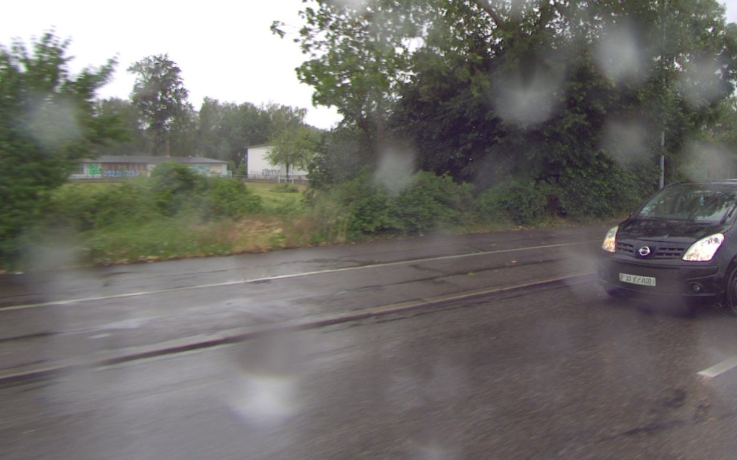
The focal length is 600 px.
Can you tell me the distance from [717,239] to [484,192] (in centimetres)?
869

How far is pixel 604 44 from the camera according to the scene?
15.8 meters

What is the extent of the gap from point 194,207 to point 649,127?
39.0ft

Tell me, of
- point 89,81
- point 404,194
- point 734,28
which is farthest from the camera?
point 734,28

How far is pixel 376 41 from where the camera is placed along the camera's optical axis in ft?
35.6

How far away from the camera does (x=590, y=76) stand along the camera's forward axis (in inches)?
672

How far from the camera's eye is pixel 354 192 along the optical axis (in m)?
12.4

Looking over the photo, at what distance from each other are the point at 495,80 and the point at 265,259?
881 centimetres

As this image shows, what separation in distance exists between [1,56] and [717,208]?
9990mm

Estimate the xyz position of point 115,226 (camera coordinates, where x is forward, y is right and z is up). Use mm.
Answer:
(10580, -4170, 81)

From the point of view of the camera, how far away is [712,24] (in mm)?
19828

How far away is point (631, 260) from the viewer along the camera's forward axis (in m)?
6.40

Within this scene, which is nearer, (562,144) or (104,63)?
(104,63)

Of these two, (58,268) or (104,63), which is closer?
(58,268)

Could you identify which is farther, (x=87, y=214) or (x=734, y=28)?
(x=734, y=28)

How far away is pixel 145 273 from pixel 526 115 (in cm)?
945

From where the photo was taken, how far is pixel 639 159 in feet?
55.9

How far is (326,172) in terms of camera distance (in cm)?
1850

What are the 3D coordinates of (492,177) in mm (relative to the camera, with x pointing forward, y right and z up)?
(16482, 3465, 1402)

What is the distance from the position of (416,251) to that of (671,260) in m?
4.71

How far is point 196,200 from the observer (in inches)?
510

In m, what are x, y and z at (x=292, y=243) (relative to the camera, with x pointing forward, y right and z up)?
(10.75, -1.29, -0.21)

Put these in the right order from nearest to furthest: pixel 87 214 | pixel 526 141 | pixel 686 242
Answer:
pixel 686 242 < pixel 87 214 < pixel 526 141
